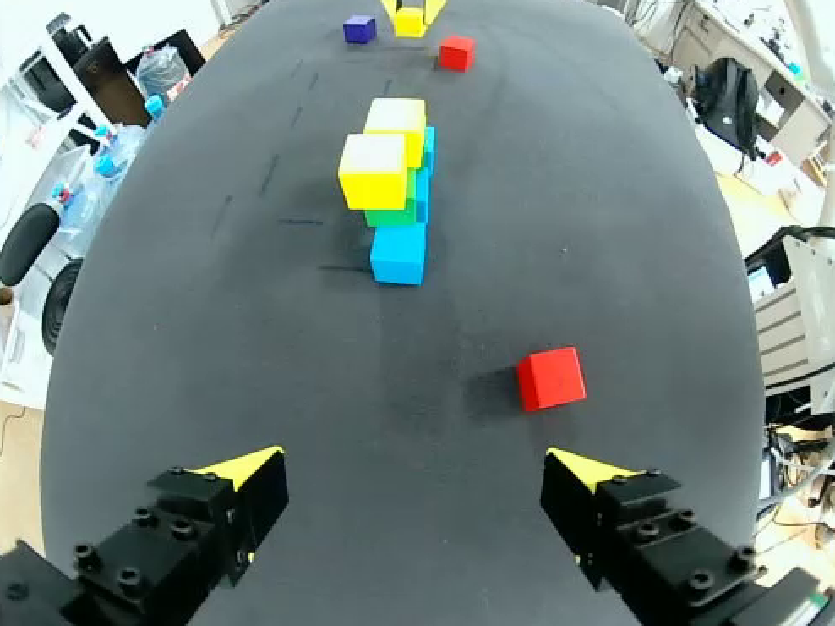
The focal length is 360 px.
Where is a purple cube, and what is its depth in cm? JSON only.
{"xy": [360, 24], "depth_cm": 31.0}
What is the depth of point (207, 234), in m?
0.252
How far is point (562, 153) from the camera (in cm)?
27.3
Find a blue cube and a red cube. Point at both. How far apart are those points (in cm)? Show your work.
Blue cube: pixel (399, 249), depth ≈ 20.8 cm
Red cube: pixel (550, 376), depth ≈ 18.6 cm
Difference in the image plane ≈ 11.1 cm
Depth difference = 20.8 - 18.6 = 2.2 cm
Distance = sqrt(difference in the image plane^2 + depth difference^2) = sqrt(11.1^2 + 2.2^2) = 11.3 cm
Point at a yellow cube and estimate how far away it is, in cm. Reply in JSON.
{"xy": [372, 171], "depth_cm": 15.7}
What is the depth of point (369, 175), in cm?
15.7
